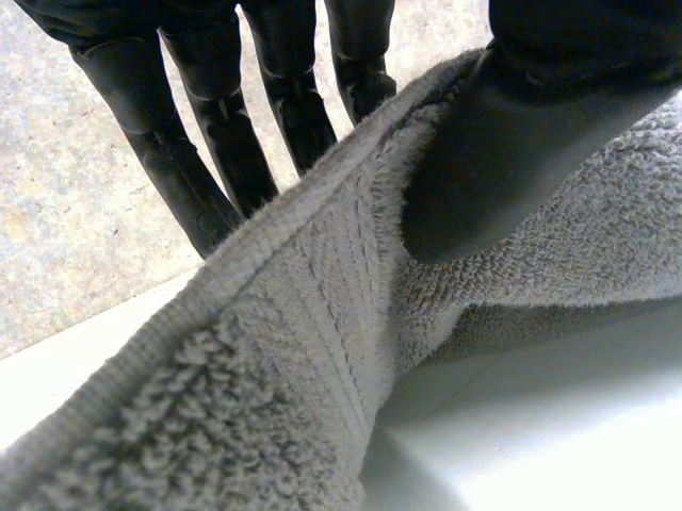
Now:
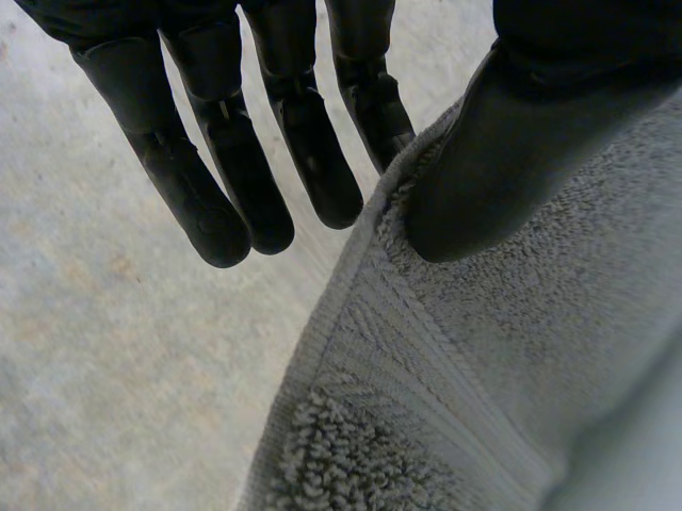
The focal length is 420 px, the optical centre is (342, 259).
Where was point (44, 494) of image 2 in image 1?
out of view
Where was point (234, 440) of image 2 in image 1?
[51, 261]
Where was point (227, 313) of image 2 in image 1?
[82, 124]
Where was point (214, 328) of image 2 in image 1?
[61, 134]
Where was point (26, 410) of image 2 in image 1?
out of view
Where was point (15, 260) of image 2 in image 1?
out of view
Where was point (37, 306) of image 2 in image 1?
out of view
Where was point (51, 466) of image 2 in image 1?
out of view
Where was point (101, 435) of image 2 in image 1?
out of view
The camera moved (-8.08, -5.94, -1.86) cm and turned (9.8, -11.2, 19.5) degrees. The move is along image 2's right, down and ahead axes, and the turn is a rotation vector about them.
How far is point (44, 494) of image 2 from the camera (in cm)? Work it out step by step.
Match in image 1: out of view, so can't triangulate
Depth ~ 55.7 cm
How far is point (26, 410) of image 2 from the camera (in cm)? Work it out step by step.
Match in image 1: out of view, so can't triangulate
Depth ~ 56.4 cm
